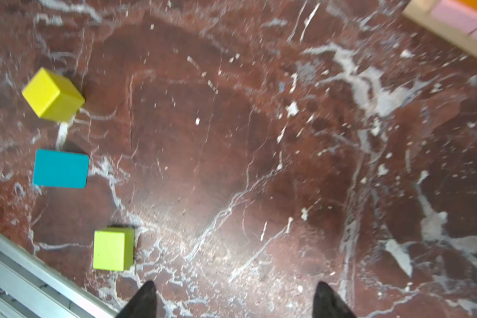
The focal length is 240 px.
To line up with the gripper, the lime cube located at (114, 249) should be shifted sideways, as seen in the image, to the right.
Vertical direction of the lime cube located at (114, 249) from the yellow cube located at (53, 95) in the frame: down
Looking at the gripper, you'd find the yellow cube located at (53, 95) off to the left in this shot.
